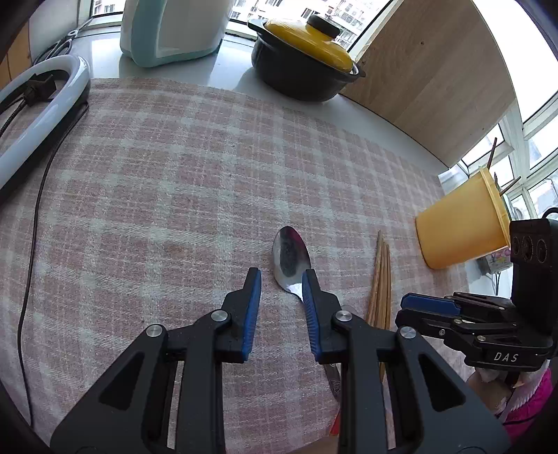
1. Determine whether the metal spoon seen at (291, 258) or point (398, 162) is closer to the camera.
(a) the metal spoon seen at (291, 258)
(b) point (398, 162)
a
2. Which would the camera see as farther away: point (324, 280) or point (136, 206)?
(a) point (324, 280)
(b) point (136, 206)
a
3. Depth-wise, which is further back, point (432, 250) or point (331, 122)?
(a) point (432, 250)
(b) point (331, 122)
b
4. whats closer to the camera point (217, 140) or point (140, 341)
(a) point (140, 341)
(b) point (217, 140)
a
